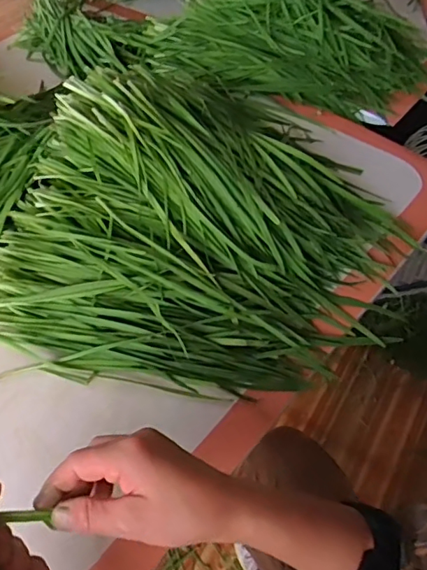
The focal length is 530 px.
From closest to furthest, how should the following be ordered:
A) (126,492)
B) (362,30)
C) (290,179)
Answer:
1. (126,492)
2. (290,179)
3. (362,30)

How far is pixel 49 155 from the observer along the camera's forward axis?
0.559 meters

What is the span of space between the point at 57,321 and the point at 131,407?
0.111 meters

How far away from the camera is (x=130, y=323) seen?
0.498m

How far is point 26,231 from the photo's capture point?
54.7 cm

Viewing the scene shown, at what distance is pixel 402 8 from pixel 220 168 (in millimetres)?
658

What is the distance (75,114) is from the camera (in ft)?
1.712

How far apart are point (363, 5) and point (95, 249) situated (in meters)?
0.554

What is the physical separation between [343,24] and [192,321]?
1.723ft

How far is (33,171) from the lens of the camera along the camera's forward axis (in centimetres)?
56.5

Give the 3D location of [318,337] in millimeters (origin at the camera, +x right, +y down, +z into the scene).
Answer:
(100, 50, 512)

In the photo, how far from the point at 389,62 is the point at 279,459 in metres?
0.578

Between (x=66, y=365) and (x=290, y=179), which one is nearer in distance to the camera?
(x=66, y=365)

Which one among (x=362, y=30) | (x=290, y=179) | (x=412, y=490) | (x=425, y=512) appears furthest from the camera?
(x=412, y=490)

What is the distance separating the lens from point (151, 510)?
323 millimetres

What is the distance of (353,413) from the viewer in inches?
48.39

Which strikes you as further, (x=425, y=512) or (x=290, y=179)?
(x=290, y=179)

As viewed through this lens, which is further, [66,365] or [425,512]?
[66,365]

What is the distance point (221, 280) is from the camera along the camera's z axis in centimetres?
51.2

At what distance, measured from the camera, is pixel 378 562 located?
0.366m

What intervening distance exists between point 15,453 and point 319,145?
1.685 ft

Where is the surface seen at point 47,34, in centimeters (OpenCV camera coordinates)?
(-27.2, -41.0, 83.2)

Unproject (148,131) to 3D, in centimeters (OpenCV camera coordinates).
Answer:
(-6.6, -15.4, 52.1)
